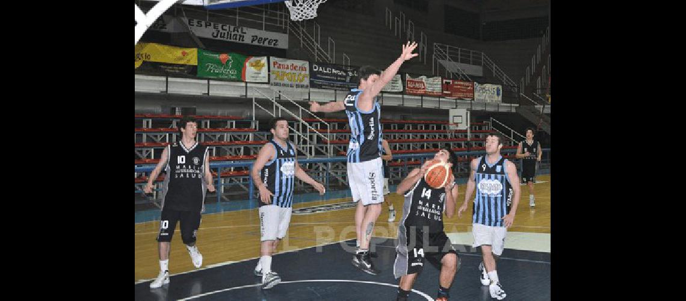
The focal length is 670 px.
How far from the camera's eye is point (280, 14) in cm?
2506

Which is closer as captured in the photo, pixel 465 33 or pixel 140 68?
pixel 140 68

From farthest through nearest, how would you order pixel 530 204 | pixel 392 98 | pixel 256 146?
pixel 392 98 > pixel 256 146 > pixel 530 204

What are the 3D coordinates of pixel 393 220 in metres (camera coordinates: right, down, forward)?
(0.96, 1.33, 12.66)

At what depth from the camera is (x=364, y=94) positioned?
271 inches

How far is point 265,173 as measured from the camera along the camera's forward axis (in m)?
7.17

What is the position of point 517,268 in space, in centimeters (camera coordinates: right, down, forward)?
(207, 140, 791)

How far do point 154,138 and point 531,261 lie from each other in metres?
11.8

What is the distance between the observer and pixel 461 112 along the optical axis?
82.4 ft

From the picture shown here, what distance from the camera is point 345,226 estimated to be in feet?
39.0

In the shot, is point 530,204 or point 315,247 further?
point 530,204

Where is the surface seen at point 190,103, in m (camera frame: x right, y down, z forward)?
(-4.37, -1.34, 19.14)

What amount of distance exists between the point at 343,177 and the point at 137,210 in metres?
8.18

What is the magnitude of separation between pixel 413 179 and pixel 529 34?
103ft

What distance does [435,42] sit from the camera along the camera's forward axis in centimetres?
3192

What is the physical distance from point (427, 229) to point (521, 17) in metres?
31.6

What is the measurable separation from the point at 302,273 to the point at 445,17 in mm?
27677

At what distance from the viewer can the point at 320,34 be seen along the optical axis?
84.9 ft

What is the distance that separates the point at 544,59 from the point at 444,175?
98.1 feet

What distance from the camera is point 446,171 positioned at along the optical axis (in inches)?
219

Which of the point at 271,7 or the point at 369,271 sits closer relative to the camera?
the point at 369,271

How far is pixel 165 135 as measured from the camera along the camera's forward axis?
1838 cm

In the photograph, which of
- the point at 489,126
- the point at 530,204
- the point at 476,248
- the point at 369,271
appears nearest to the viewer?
the point at 369,271
